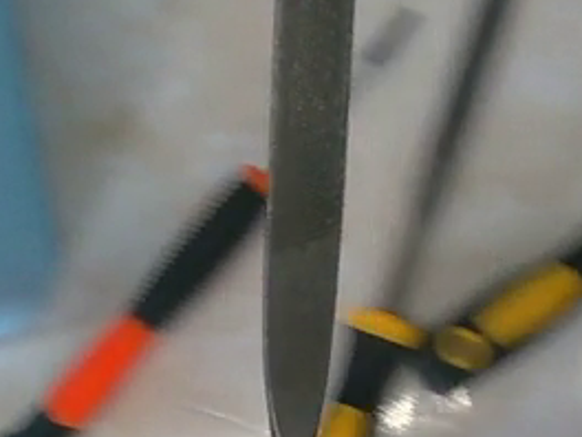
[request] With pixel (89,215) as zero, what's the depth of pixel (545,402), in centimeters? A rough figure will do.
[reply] -3
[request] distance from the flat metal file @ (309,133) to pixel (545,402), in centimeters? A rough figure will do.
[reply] 13
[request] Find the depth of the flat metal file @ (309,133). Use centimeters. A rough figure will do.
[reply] 9
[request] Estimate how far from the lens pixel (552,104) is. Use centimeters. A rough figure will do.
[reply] 20
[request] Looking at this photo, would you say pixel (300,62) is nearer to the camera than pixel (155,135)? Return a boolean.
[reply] True
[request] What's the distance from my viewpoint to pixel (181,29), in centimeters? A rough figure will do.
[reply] 23
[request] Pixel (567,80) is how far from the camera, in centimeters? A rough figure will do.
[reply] 20
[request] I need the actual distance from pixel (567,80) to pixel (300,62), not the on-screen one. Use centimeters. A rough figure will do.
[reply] 13
